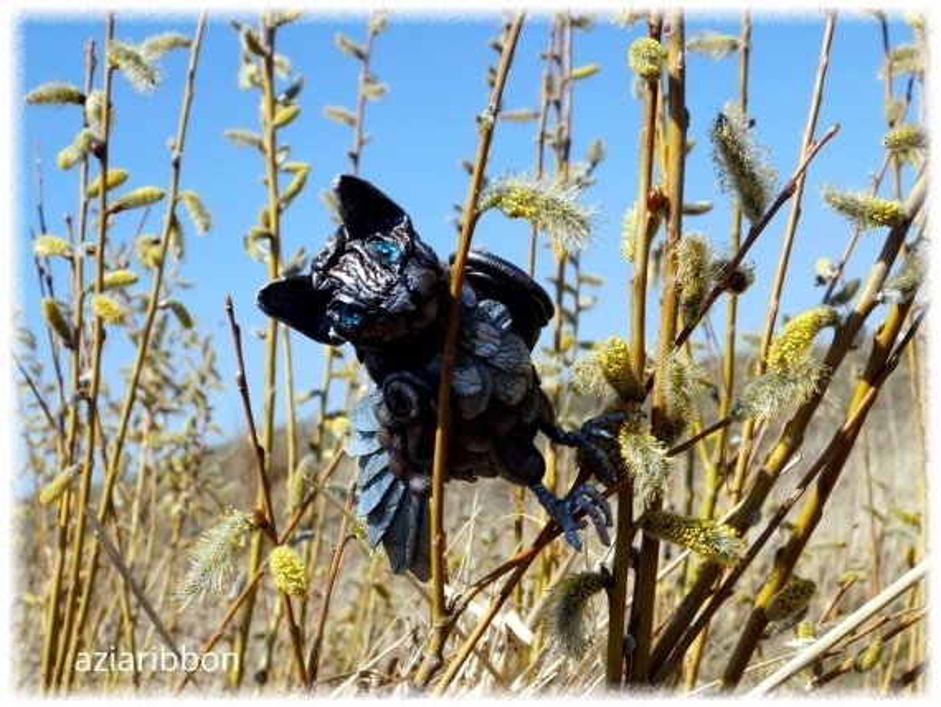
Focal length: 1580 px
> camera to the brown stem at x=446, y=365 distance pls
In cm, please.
46.0 centimeters, roughly.
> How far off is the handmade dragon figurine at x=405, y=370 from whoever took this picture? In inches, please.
The handmade dragon figurine at x=405, y=370 sits about 19.2 inches away.
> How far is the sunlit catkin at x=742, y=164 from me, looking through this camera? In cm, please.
Close to 47.2 centimeters.
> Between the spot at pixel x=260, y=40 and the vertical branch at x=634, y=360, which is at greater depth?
My answer is the spot at pixel x=260, y=40.
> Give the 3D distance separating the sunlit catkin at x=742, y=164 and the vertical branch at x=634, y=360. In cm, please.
It comes to 6.7 centimeters.
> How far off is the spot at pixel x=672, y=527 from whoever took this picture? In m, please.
0.452 meters from the camera.
